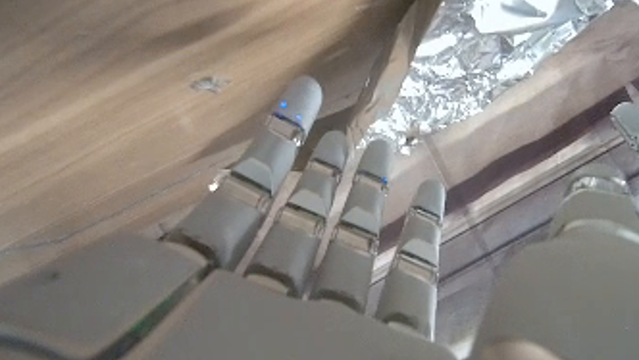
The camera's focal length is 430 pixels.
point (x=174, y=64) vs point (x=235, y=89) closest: point (x=174, y=64)
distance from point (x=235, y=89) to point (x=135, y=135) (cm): 6.5
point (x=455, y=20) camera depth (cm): 20.2
